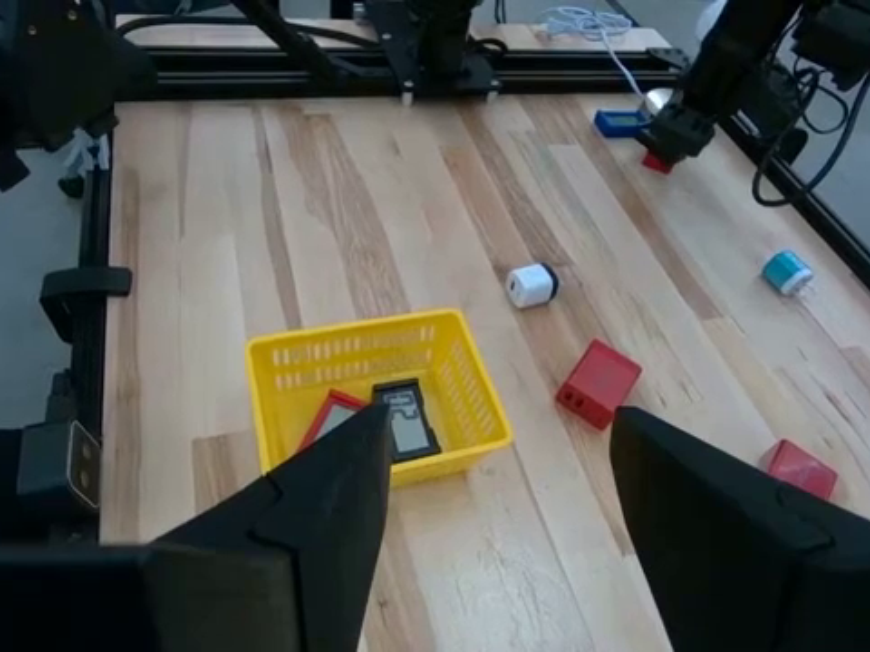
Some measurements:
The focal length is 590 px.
To grasp the yellow basket at <352, 355>, the jaws have to slide left.
Along where the gripper points, the separation between its tips and the yellow basket at <352, 355> is 295 mm.
